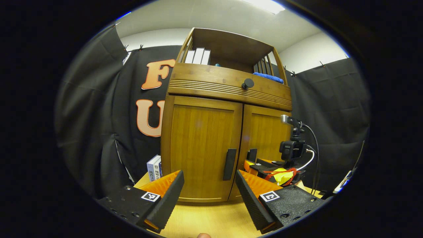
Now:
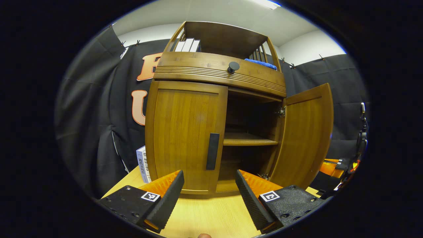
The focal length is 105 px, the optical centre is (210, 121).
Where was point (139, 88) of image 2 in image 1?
[144, 97]
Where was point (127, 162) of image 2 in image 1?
[131, 171]
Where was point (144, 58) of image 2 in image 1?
[148, 65]
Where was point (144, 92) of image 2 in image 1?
[150, 102]
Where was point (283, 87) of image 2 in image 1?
[289, 101]
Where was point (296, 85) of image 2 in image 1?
[297, 92]
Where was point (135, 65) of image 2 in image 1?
[139, 72]
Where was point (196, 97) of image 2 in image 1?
[213, 113]
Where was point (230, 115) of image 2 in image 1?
hidden
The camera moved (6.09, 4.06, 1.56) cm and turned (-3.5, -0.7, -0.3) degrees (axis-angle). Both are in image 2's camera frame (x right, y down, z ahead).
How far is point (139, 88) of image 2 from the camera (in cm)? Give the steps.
In image 1: (144, 97)
Lens distortion: too large to triangulate
Depth by eye ≈ 66.5 cm
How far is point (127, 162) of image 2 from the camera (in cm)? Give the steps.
In image 1: (131, 171)
Lens distortion: too large to triangulate
Depth by eye ≈ 72.0 cm
